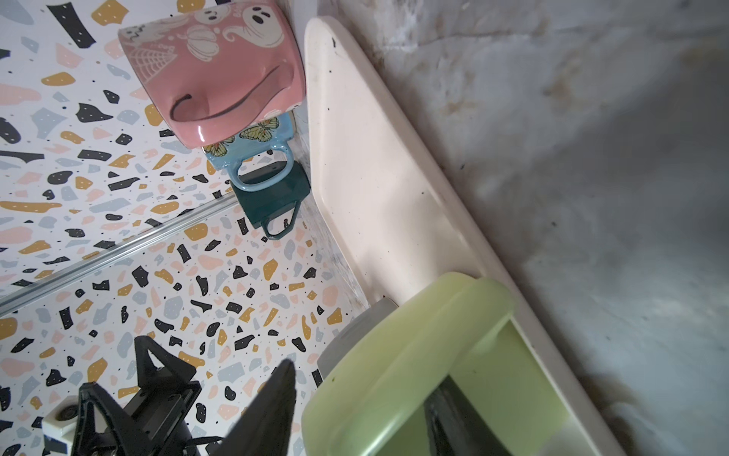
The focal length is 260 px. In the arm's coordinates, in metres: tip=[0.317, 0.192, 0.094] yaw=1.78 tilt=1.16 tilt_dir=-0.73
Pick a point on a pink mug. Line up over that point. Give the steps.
Pink mug: pixel (216, 60)
Going straight down, the gripper lands at: (506, 271)
Gap right in the picture ≈ -0.217 m
Gap up in the picture ≈ 0.001 m
Picture right, in the arm's axes = (cos(yaw), sin(yaw)) = (cos(1.78), sin(1.78)) = (-0.208, 0.978)
Picture up, in the arm's axes = (-sin(yaw), cos(yaw)) = (-0.978, -0.208)
Move = gap right * picture right + gap up * picture up = -0.217 * (-0.208, 0.978) + 0.001 * (-0.978, -0.208) = (0.044, -0.212) m
Goal = tip + move = (0.317, 0.192) + (0.044, -0.212) = (0.361, -0.020) m
Distance to move = sqrt(0.044^2 + (-0.212)^2) = 0.217 m
Already lined up (within 0.02 m)? 0.217 >= 0.02, so no
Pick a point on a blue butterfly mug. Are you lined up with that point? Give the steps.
Blue butterfly mug: pixel (264, 136)
Going straight down, the gripper lands at: (506, 271)
Gap right in the picture ≈ -0.275 m
Gap up in the picture ≈ -0.119 m (measured in the arm's xy plane; from this camera angle, the point appears above the landing spot)
Picture right, in the arm's axes = (cos(yaw), sin(yaw)) = (cos(1.78), sin(1.78)) = (-0.208, 0.978)
Picture up, in the arm's axes = (-sin(yaw), cos(yaw)) = (-0.978, -0.208)
Move = gap right * picture right + gap up * picture up = -0.275 * (-0.208, 0.978) + (-0.119) * (-0.978, -0.208) = (0.174, -0.244) m
Goal = tip + move = (0.317, 0.192) + (0.174, -0.244) = (0.491, -0.052) m
Distance to move = sqrt(0.174^2 + (-0.244)^2) = 0.300 m
Lined up (within 0.02 m)? 0.300 >= 0.02, so no
